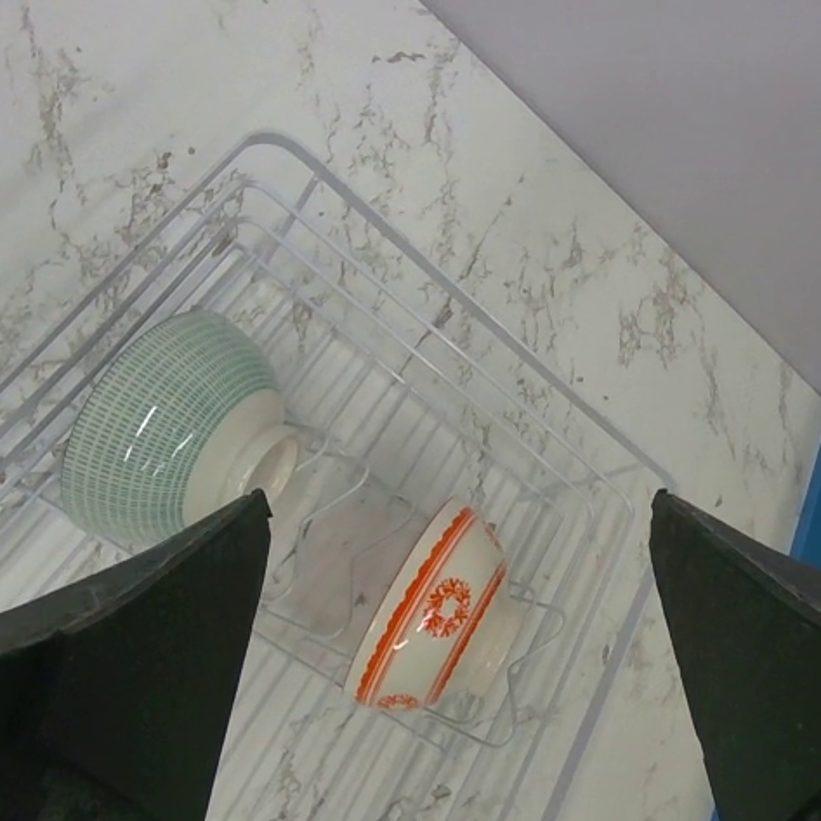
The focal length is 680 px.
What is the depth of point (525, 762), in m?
0.44
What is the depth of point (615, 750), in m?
0.48
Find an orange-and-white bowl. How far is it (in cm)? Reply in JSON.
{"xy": [443, 629], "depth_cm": 29.8}
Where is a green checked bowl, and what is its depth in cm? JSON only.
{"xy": [181, 433], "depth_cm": 26.4}
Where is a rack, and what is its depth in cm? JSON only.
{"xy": [417, 389], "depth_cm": 45.6}
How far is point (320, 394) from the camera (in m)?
0.42
